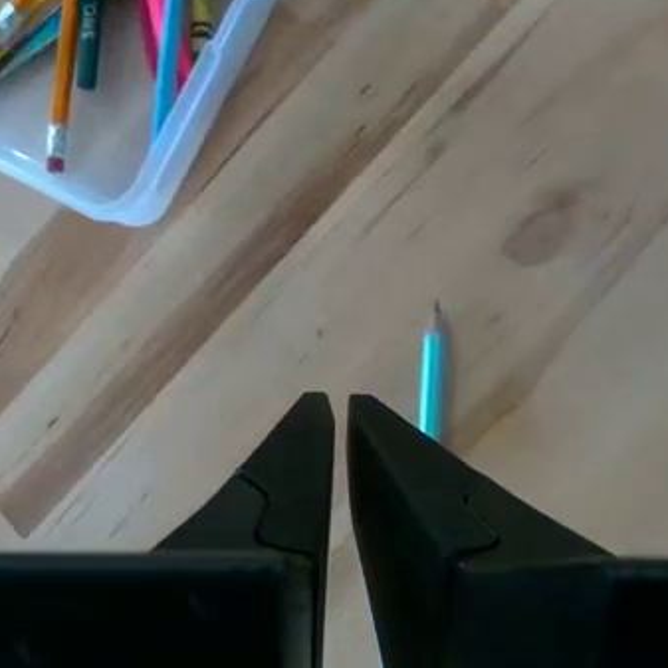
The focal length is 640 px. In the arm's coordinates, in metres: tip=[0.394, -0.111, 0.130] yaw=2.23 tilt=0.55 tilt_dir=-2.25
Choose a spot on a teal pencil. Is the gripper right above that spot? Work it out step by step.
Teal pencil: pixel (429, 375)
Where the gripper would land: (368, 434)
Error right in the image ≈ 0.022 m
Error up in the image ≈ 0.021 m
Image right, in the arm's axes = (cos(yaw), sin(yaw)) = (cos(2.23), sin(2.23)) = (-0.612, 0.790)
Image up, in the arm's axes = (-sin(yaw), cos(yaw)) = (-0.790, -0.612)
Move = error right · image right + error up · image up = 0.022 · (-0.612, 0.790) + 0.021 · (-0.790, -0.612) = (-0.030, 0.005) m
New position = tip + move = (0.394, -0.111) + (-0.030, 0.005) = (0.364, -0.106) m
Distance to move = √((-0.030)² + 0.005²) = 0.030 m
Lined up (within 0.02 m)? 0.030 ≥ 0.02, so no
